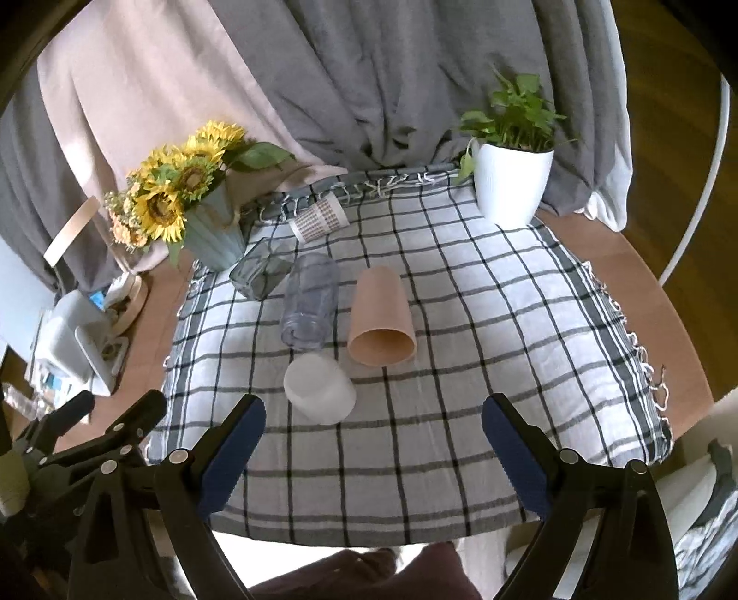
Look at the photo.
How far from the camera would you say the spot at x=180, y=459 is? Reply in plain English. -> Along the camera's viewing axis, the spot at x=180, y=459 is 6.3 cm out.
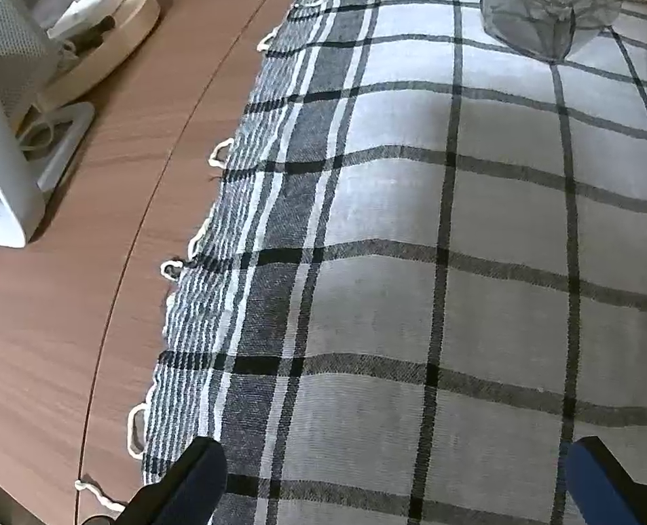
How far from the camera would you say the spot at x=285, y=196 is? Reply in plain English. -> Along the camera's viewing axis, the spot at x=285, y=196 is 21.3 cm out.
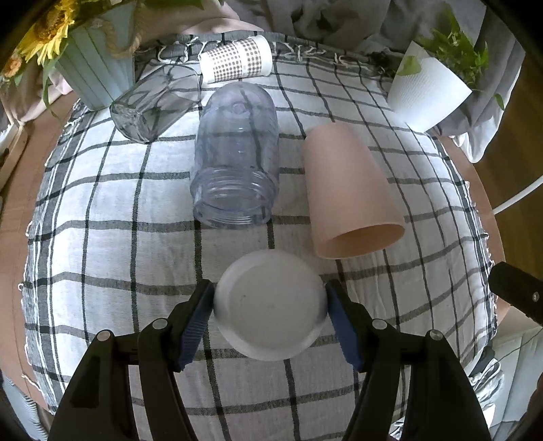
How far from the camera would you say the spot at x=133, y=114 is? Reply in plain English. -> Along the camera's viewing axis, the spot at x=133, y=114 is 14.5 cm out.
